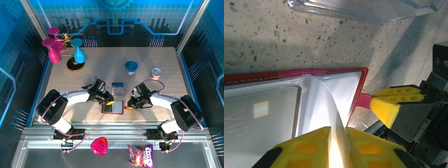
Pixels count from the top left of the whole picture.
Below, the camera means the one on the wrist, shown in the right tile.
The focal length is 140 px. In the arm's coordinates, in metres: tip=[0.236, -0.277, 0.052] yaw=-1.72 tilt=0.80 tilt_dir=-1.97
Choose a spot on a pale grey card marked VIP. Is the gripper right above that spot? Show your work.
Pale grey card marked VIP: pixel (259, 112)
Where the gripper would land: (307, 105)
Offset right in the picture ≈ -0.033 m
Offset up in the picture ≈ 0.016 m (measured parallel to the ground, though from here the point appears below the landing spot)
Picture right, in the arm's axes = (cos(yaw), sin(yaw)) = (cos(-1.72), sin(-1.72)) = (-0.149, -0.989)
Picture up, in the arm's axes = (-sin(yaw), cos(yaw)) = (0.989, -0.149)
Move = offset right × picture right + offset up × picture up = -0.033 × (-0.149, -0.989) + 0.016 × (0.989, -0.149) = (0.021, 0.030) m
Target = tip + move = (0.236, -0.277) + (0.021, 0.030) = (0.257, -0.247) m
Distance to move = √(0.021² + 0.030²) = 0.037 m
Lined up (within 0.02 m)? 0.037 ≥ 0.02, so no
